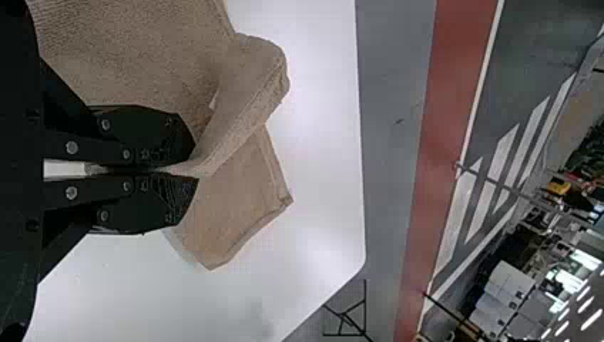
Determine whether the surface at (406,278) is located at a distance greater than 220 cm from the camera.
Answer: Yep
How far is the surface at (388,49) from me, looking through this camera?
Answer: 175 cm
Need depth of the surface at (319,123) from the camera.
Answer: 48 cm
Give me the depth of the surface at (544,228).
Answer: 654 cm
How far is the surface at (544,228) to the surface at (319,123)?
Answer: 808 cm
